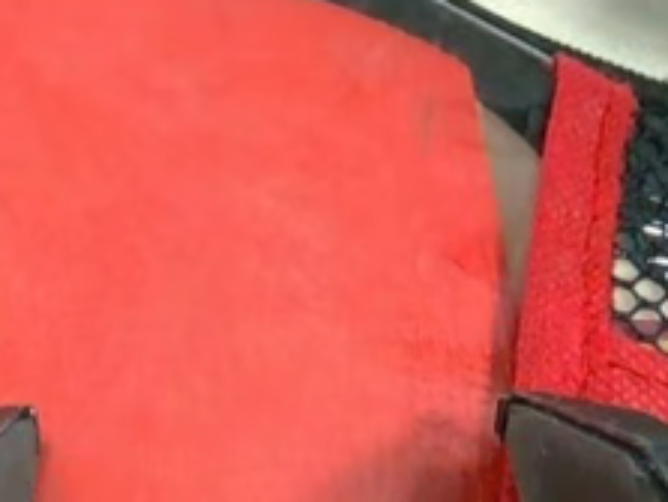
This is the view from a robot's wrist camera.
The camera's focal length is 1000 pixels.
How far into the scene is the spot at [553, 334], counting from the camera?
Along the camera's viewing axis, the spot at [553, 334] is 0.126 m out.

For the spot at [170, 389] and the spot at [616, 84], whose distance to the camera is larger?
From the camera's viewpoint, the farther of the spot at [170, 389] and the spot at [616, 84] is the spot at [616, 84].

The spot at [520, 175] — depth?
From where the picture was taken, the spot at [520, 175] is about 0.143 m away.

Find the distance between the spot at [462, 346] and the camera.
The distance from the camera to the spot at [462, 346] is 0.125 m.

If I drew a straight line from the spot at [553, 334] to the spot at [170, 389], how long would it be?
The Euclidean distance from the spot at [553, 334] to the spot at [170, 389] measures 0.047 m.

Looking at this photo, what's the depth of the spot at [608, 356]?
From where the picture was taken, the spot at [608, 356] is about 0.127 m away.

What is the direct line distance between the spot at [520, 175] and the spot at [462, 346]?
The distance separating the spot at [520, 175] and the spot at [462, 346] is roughly 0.030 m.

